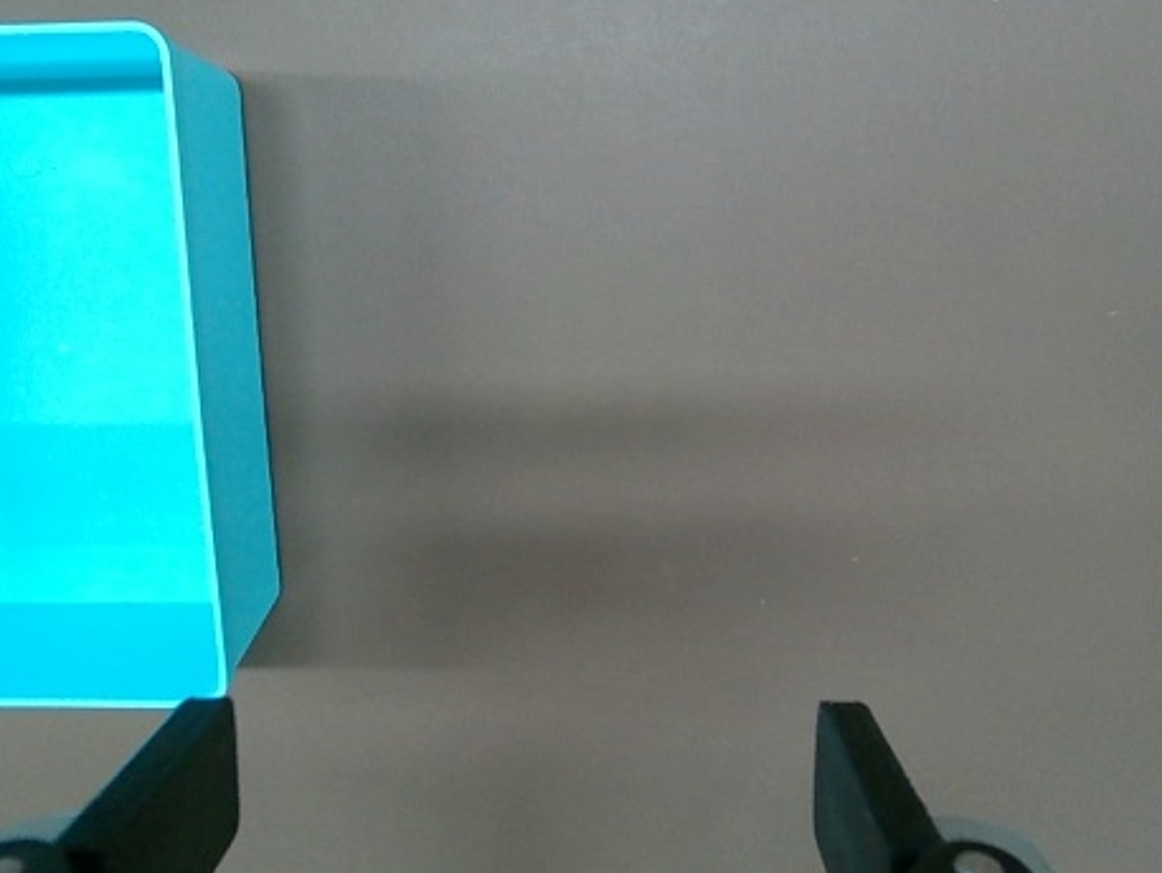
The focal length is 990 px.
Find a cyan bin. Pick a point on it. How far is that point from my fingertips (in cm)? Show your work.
Where the fingertips would meet: pixel (532, 723), depth ≈ 16.4 cm
Cyan bin: pixel (24, 465), depth ≈ 56.5 cm
Forward = object depth − fingertip depth = 56.5 − 16.4 = 40.1 cm
Right of the fingertips ≈ -31.9 cm
Down from the fingertips ≈ 0.4 cm
Distance = √(forward² + right² + down²) = √(40.1² + (-31.9)² + 0.4²) = 51.2 cm
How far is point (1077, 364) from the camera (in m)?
0.53
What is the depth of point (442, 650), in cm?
57.6
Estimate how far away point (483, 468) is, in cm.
55.5
